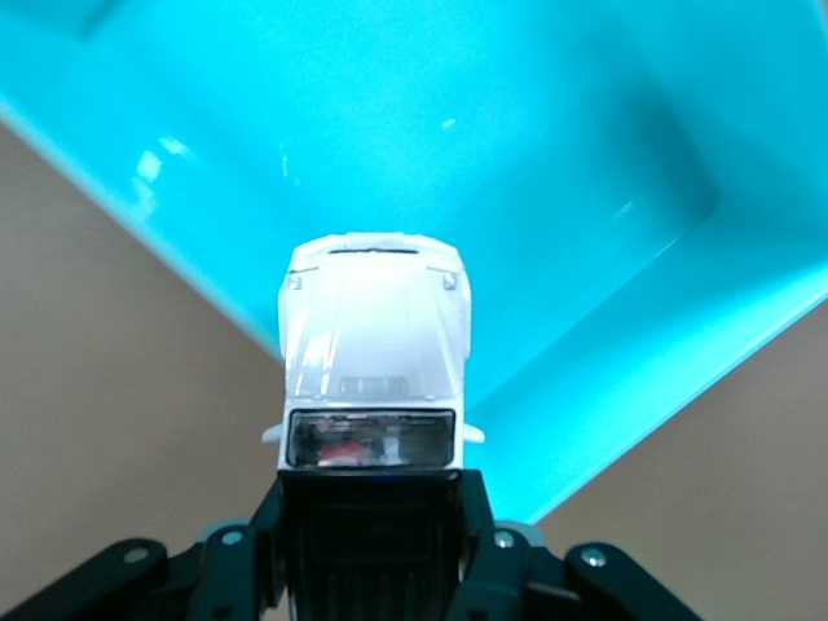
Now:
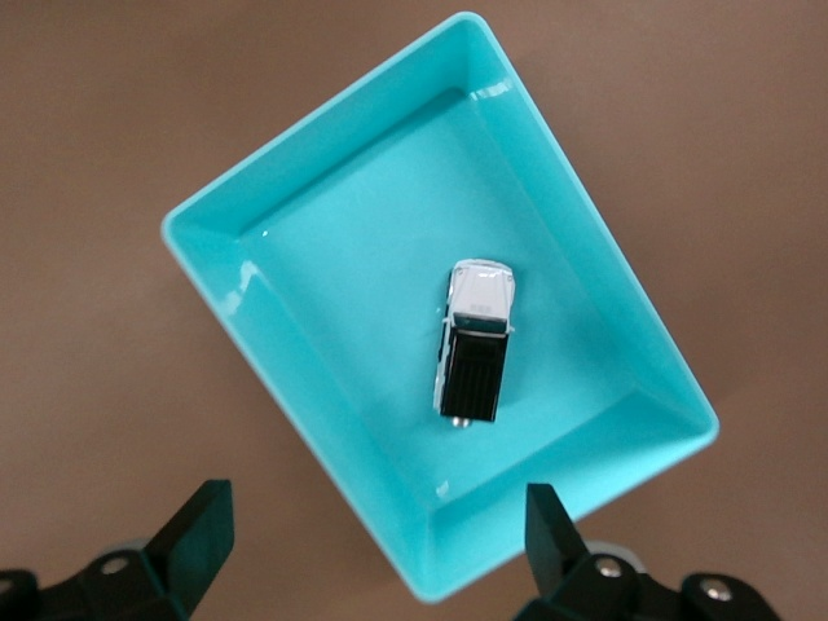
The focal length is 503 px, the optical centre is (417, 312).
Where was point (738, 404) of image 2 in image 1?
out of view
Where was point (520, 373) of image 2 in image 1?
[562, 210]
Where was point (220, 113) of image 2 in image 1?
out of view
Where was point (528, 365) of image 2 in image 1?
[572, 197]
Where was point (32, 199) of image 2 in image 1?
out of view
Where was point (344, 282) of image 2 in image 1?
[285, 107]
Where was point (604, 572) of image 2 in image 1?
on the gripper
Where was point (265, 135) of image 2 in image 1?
out of view
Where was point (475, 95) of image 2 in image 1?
out of view
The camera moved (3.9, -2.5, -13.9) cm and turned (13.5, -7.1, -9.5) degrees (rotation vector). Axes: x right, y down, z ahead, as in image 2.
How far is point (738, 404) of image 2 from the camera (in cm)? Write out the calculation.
Same point in image 1: out of view, so can't triangulate
Depth by eye ≈ 43.3 cm
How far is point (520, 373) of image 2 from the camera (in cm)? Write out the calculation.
Same point in image 1: (562, 210)
Lens distortion: small
With the camera's turn undone = (562, 210) rotated by (-13.5, 7.1, 9.5) degrees = (635, 359)
Parallax in x = 635 - 520 = 115 px
Pixels from centre = 635 - 417 = 218 px
Depth = (focal length * move right - pixels from centre * move ahead) / parallax = (503 * 3.9 - 218 * (-13.9)) / 115 = (1961.7 - (-3030.2)) / 115 = 4991.9 / 115 = 43.4 cm
